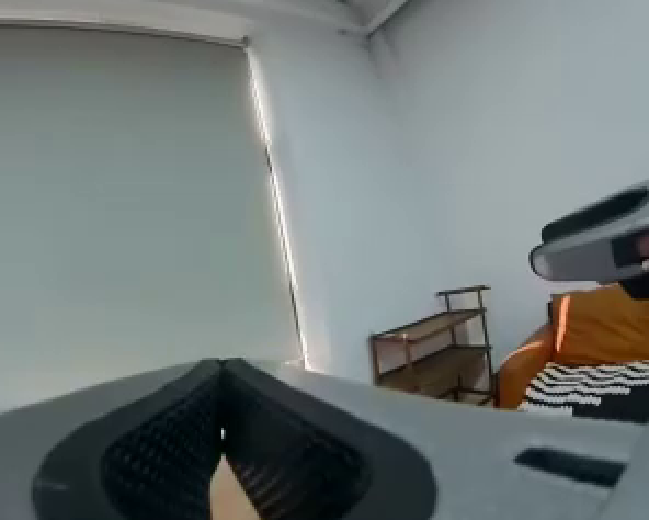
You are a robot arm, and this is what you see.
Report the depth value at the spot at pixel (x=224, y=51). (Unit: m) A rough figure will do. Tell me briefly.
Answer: Its depth is about 1.7m.
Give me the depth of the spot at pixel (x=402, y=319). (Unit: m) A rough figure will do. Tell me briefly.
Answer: Its depth is about 2.1m.
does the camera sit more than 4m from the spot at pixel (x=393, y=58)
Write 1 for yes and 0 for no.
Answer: 0
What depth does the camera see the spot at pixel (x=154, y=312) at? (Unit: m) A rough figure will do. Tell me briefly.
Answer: It's 1.3m away.
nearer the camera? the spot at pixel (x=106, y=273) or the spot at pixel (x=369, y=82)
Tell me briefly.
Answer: The spot at pixel (x=106, y=273), by the look of it.
